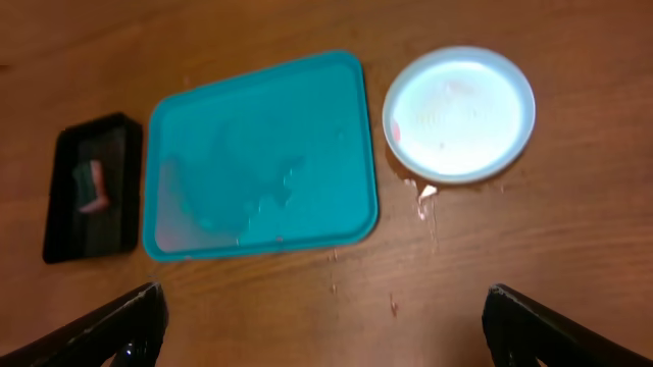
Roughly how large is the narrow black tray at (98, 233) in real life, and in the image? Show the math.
Actual size ~ 26.7 cm
Edge pixels: (90, 256), (96, 119)
Apparent size = sqrt((96 - 90)**2 + (256 - 119)**2) = 137 px
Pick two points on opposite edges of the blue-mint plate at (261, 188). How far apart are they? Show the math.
Actual size ~ 30.8 cm
Edge pixels: (245, 74), (263, 252)
Apparent size = sqrt((263 - 245)**2 + (252 - 74)**2) = 179 px
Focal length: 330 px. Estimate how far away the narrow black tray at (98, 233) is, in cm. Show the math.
Distance from the camera = focal length * actual size / apparent size = 330 * 26.7 / 137 = 64.3 cm
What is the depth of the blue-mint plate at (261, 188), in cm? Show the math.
Distance from the camera = focal length * actual size / apparent size = 330 * 30.8 / 179 = 56.8 cm
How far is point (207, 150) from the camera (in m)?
0.582
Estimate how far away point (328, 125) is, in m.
0.516
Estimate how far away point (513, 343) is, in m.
0.081
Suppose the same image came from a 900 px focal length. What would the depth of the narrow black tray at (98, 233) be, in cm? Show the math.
Distance from the camera = focal length * actual size / apparent size = 900 * 26.7 / 137 = 175.4 cm
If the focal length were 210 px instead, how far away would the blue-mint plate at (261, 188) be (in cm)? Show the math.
Distance from the camera = focal length * actual size / apparent size = 210 * 30.8 / 179 = 36.1 cm
